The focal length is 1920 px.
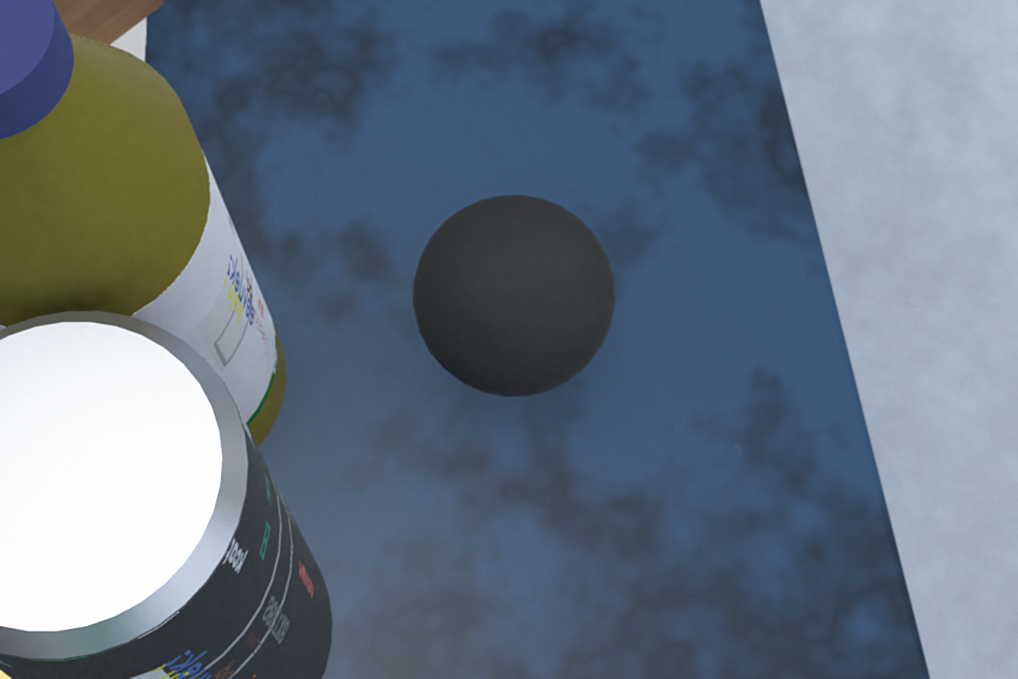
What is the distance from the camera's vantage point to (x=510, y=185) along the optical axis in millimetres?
497

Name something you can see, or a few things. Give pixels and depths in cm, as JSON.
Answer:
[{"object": "ball", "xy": [514, 295], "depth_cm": 43.4}]

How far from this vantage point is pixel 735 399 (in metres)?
0.471

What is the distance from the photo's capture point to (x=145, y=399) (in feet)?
1.137

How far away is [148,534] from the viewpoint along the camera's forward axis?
1.105 feet

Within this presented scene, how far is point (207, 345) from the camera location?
1.350ft

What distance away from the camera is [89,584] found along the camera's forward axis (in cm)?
33.4

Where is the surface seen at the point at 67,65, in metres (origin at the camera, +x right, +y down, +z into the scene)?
(-0.077, -0.048, 0.334)

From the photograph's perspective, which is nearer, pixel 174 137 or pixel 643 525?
pixel 174 137

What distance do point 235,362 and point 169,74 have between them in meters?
0.118

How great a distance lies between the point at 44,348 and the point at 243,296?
77mm

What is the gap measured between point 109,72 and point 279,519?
3.64 inches

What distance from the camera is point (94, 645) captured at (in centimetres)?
33.3

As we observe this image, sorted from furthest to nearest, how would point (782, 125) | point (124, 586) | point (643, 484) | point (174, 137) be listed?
point (782, 125) > point (643, 484) > point (174, 137) > point (124, 586)

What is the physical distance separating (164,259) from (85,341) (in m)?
0.028

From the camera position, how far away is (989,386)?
120.4 cm

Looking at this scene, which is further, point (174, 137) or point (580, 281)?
point (580, 281)

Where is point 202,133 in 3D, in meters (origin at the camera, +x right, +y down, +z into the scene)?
(-0.081, -0.055, 0.507)
